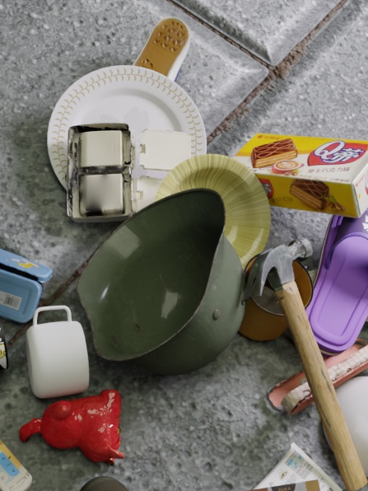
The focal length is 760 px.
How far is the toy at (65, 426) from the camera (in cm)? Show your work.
Opposite edges: (19, 430), (120, 430)
Physical span: about 12.4 cm
Span in pixels = 120 - 19 = 101 px
Depth = focal length * physical span / span in pixels = 760 * 12.4 / 101 = 93.3 cm
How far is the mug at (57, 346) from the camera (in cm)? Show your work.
Opposite edges: (52, 305), (61, 396)
Physical span: about 11.6 cm
Span in pixels = sqrt((61 - 52)^2 + (396 - 305)^2) = 91 px
Depth = focal length * physical span / span in pixels = 760 * 11.6 / 91 = 96.9 cm
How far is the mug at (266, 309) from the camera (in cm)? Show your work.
Opposite edges: (258, 255), (258, 342)
Physical span: about 12.2 cm
Span in pixels = 342 - 255 = 87 px
Depth = focal length * physical span / span in pixels = 760 * 12.2 / 87 = 106.6 cm
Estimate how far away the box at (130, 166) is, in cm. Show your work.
Opposite edges: (67, 153), (193, 153)
Physical span: about 18.7 cm
Span in pixels = 193 - 67 = 126 px
Depth = focal length * physical span / span in pixels = 760 * 18.7 / 126 = 112.8 cm
